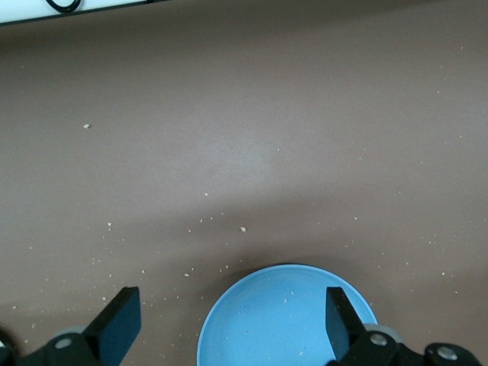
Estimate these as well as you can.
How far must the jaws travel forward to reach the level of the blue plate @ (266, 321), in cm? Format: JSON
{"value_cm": 18}
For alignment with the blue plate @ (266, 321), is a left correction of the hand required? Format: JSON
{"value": false}
